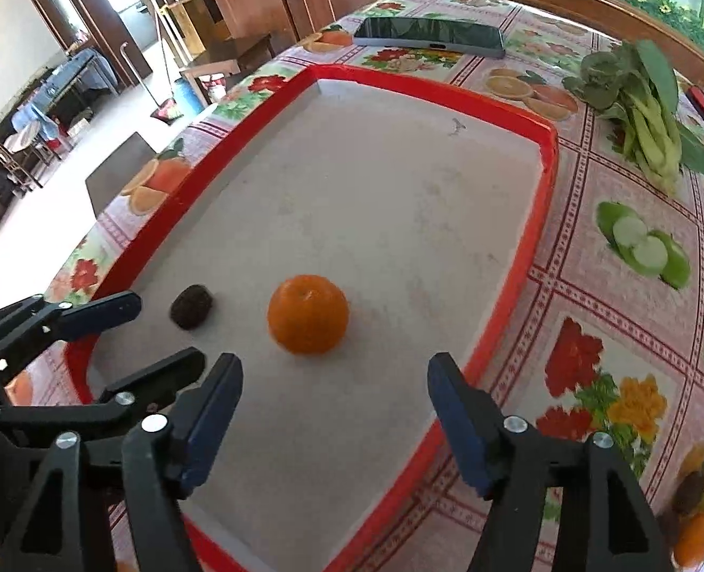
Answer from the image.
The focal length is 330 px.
**Question:** How far away does the red-rimmed tray near [544, 180] sit from the point where this was shot, in millimeters?
**Answer:** 150 millimeters

**Question:** How far away does the dark wrinkled date near [191, 306] sit from the point where this was shot, in millimeters?
**Answer:** 163 millimeters

**Question:** How far away does the phone near [430, 35] sit from the point where this was shot, in millimeters?
**Answer:** 266 millimeters

**Question:** How far away does the spot at [172, 494] sit from the point where this was shot, in millimeters?
**Answer:** 52 millimeters

**Question:** How far away does the spot at [407, 291] sit from the point where this was shot, in millimeters?
**Answer:** 162 millimeters

**Question:** How far away does the spot at [255, 29] sit from the point where this was shot, in millimeters?
**Answer:** 1094 millimeters

